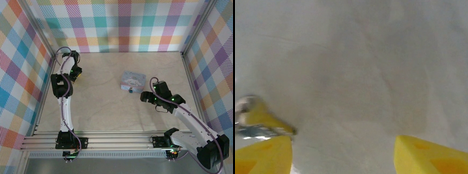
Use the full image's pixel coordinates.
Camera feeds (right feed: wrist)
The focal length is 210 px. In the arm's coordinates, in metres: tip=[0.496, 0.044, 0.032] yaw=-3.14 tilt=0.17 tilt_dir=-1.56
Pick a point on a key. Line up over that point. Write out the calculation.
Key: at (252, 124)
Going straight down, the gripper lands at: (342, 134)
Offset right in the picture ≈ -0.044 m
Offset up in the picture ≈ 0.005 m
Picture right, in the arm's axes = (cos(yaw), sin(yaw)) = (cos(-3.14), sin(-3.14)) = (-1.000, -0.002)
Picture up, in the arm's axes = (-sin(yaw), cos(yaw)) = (0.002, -1.000)
Move = offset right × picture right + offset up × picture up = -0.044 × (-1.000, -0.002) + 0.005 × (0.002, -1.000) = (0.044, -0.005) m
Target = tip + move = (0.496, 0.044) + (0.044, -0.005) = (0.540, 0.039) m
Length of the move = √(0.044² + (-0.005)²) = 0.044 m
Lined up before moving (within 0.02 m)? 0.044 ≥ 0.02, so no
